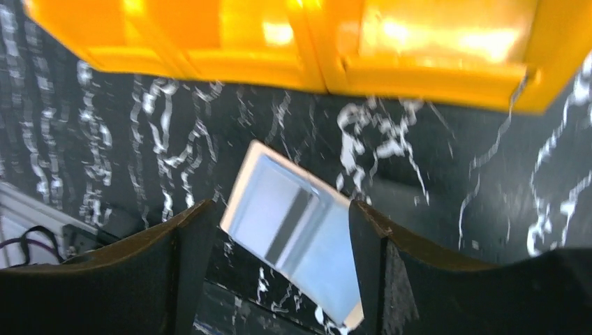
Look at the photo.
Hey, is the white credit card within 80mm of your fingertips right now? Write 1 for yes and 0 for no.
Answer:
0
